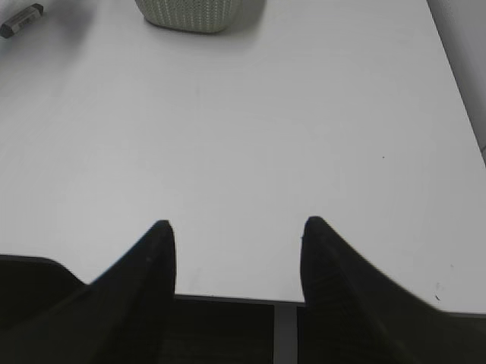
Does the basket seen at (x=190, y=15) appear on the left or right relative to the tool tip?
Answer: left
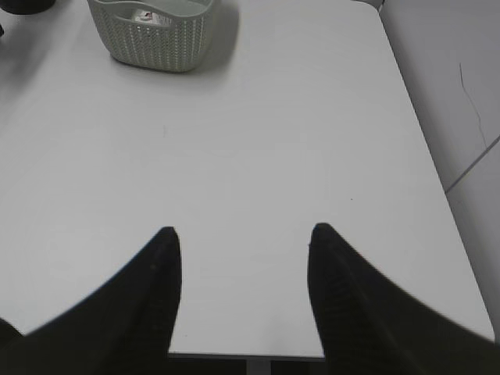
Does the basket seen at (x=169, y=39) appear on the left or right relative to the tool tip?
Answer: left
